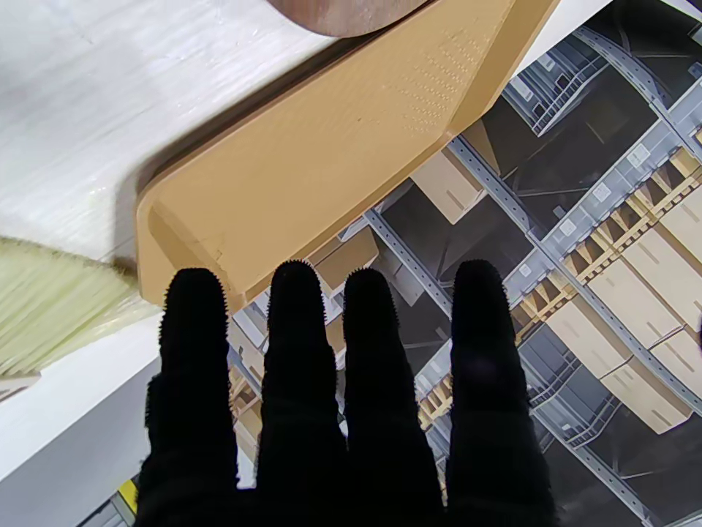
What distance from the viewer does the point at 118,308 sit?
0.242 meters

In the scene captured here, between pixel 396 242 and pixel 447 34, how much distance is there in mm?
405

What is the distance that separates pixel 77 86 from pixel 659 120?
0.710 meters

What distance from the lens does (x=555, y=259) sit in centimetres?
62.4

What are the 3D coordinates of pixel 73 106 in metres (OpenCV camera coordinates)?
(-0.096, -0.055, 0.130)

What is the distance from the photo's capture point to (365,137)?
1.069 ft

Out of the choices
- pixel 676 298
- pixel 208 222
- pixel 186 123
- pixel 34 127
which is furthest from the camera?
pixel 676 298

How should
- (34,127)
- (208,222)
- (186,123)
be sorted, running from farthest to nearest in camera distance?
(208,222)
(186,123)
(34,127)

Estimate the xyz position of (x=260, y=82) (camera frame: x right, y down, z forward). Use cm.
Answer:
(-4.4, -8.7, 18.8)

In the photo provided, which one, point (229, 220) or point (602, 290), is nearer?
point (229, 220)

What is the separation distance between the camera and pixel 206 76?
0.531 feet

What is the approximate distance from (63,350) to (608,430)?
2.226 ft

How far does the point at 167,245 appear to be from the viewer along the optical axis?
0.709 feet

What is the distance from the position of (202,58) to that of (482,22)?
0.788ft

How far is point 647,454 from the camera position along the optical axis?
587 millimetres

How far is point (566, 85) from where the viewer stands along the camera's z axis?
0.613 m

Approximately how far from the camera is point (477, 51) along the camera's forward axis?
33.9cm

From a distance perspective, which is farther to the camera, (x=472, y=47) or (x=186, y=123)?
(x=472, y=47)

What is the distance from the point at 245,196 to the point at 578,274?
1.775 ft

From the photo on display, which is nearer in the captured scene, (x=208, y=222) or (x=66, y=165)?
(x=66, y=165)

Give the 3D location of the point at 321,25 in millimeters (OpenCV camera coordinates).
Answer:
(-13, -100, 165)

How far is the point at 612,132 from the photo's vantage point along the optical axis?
23.83 inches

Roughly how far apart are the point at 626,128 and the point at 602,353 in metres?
0.324
